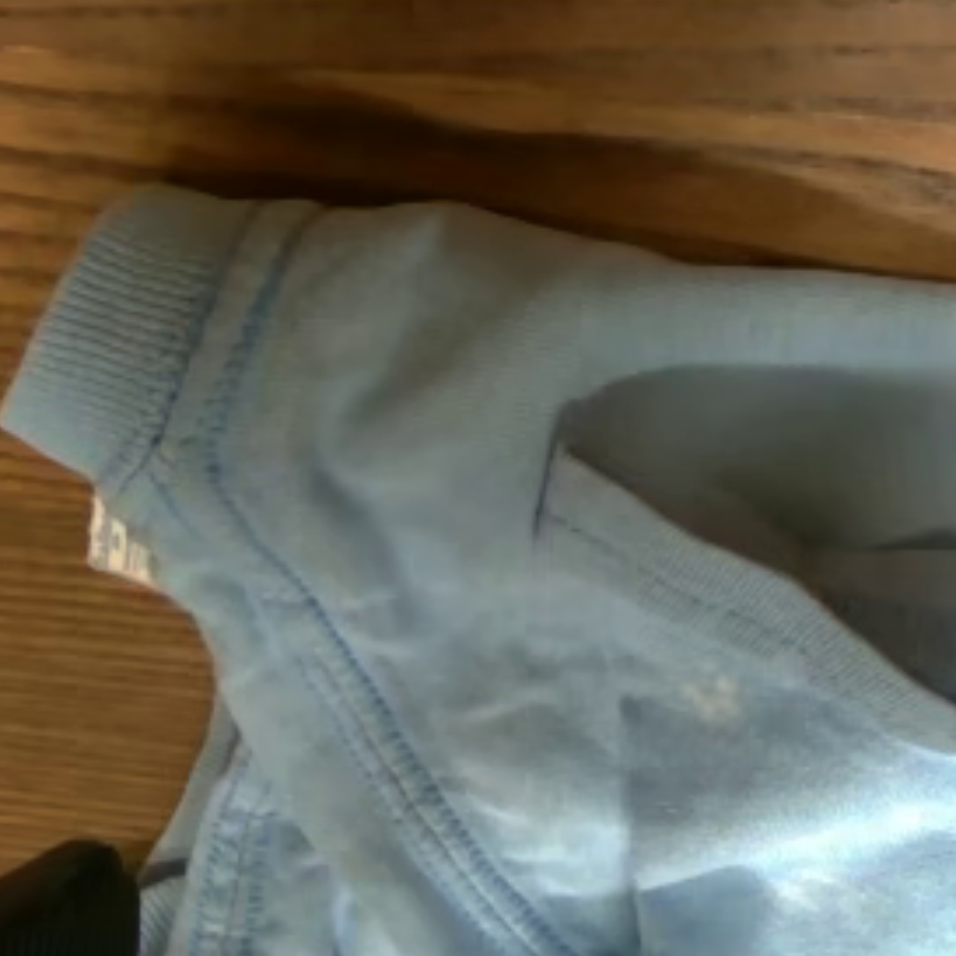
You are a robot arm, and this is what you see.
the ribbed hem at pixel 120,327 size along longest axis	4 centimetres
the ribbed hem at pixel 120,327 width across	2 centimetres
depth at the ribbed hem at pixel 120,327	14 centimetres
